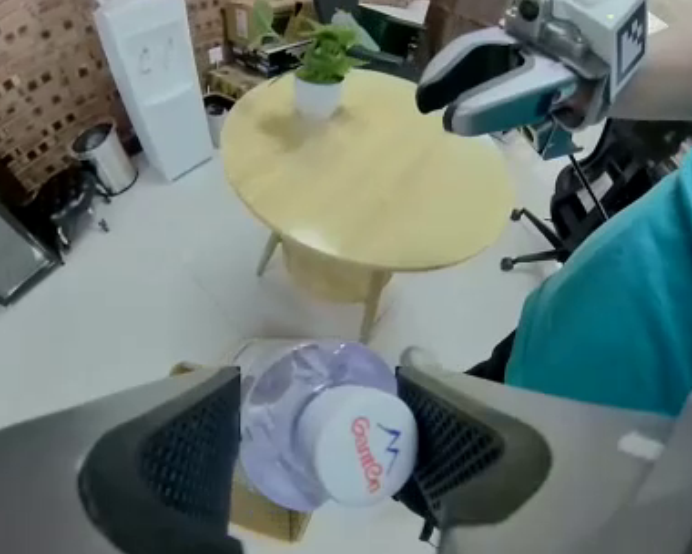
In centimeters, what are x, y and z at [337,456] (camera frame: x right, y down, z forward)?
(-0.1, 4.8, 6.8)

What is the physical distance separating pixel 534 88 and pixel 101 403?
0.242m

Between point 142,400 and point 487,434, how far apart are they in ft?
0.269

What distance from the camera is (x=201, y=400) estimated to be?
6.7 cm

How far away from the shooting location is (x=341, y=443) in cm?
6.9

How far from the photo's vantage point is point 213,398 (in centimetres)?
7.4

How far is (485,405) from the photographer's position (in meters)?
0.063

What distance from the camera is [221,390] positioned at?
77 mm

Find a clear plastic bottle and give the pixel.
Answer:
(317, 423)

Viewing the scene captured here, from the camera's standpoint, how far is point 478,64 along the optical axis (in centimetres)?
16.5

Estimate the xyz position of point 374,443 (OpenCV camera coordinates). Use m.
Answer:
(0.008, 0.047, 0.072)

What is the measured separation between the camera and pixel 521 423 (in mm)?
53

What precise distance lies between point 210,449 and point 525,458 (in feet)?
0.266

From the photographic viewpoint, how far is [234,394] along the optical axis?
0.087 m
